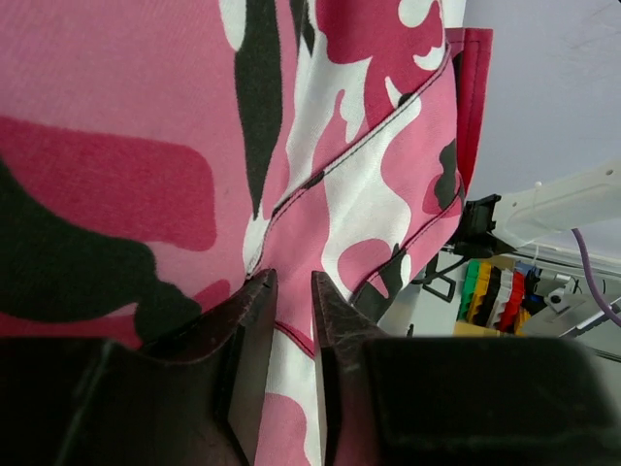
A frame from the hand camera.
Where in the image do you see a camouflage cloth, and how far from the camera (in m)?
(146, 146), 0.07 m
